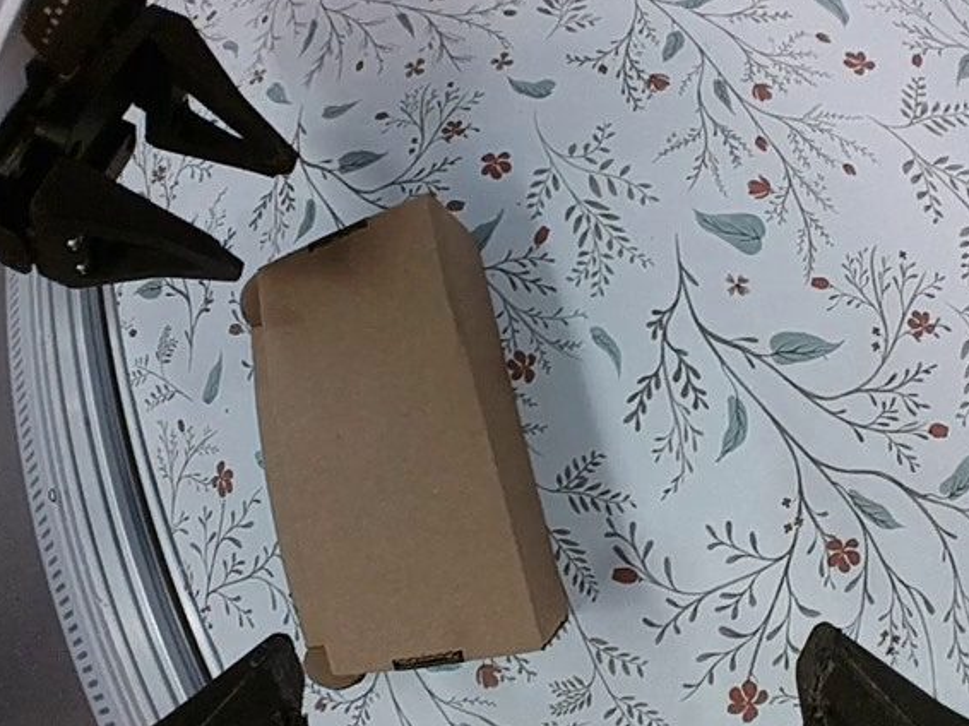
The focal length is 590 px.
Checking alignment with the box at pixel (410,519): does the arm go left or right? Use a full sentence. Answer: The box at pixel (410,519) is positioned to the gripper's left.
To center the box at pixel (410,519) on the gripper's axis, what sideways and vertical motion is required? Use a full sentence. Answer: In the gripper's own frame, pointing the fingers straight at the box at pixel (410,519) calls for a shift of 5.0 centimetres to the left and 5.0 centimetres down.
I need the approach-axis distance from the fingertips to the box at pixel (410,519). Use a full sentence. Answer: The gripper's remaining advance to be level with the box at pixel (410,519) is 10.3 centimetres.
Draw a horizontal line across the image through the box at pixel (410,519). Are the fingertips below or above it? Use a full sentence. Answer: The fingertips appear below the box at pixel (410,519) in the image.
